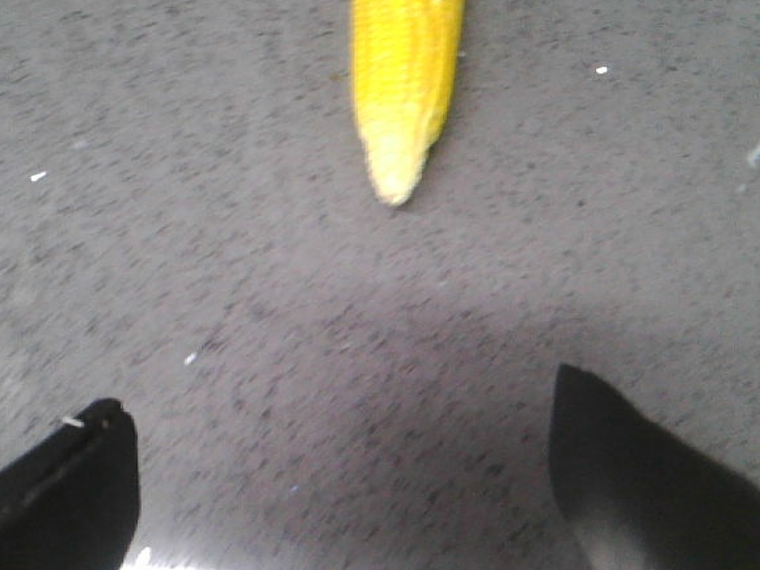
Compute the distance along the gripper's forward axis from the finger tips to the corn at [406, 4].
approximately 19.8 centimeters
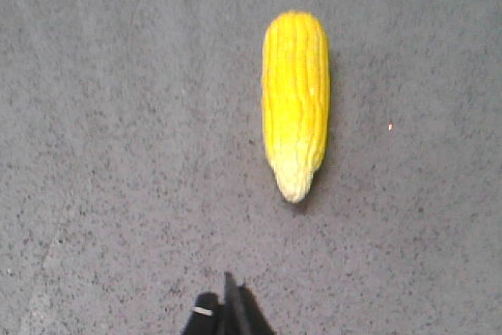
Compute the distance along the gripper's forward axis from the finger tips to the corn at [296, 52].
approximately 29.4 centimeters
